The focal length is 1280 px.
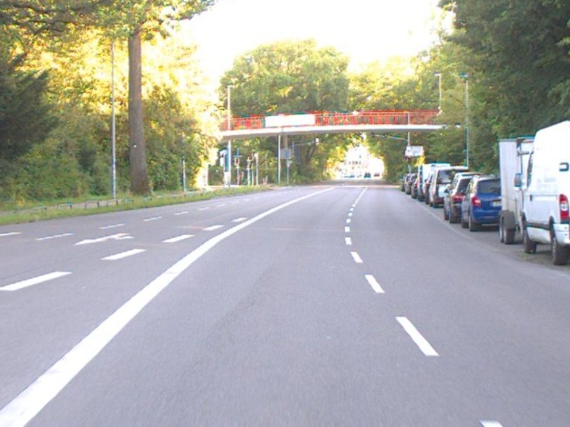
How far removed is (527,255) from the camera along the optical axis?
84.0 ft

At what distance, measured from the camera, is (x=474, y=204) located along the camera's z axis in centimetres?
3578

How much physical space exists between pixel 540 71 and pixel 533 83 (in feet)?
2.49

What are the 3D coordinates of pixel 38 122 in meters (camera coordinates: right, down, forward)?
(-9.80, -3.45, 50.93)

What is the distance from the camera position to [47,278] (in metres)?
18.1

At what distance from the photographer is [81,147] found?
69.8 m

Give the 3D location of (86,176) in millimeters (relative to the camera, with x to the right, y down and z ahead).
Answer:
(-10807, -1920, 69832)

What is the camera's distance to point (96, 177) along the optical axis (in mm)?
71042

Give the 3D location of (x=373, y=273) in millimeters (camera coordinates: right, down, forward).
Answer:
(1402, 912, 20490)

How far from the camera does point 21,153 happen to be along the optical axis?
171ft

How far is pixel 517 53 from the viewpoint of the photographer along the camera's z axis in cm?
4031

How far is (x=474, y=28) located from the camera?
44.2m

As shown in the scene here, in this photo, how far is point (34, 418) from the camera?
802 cm
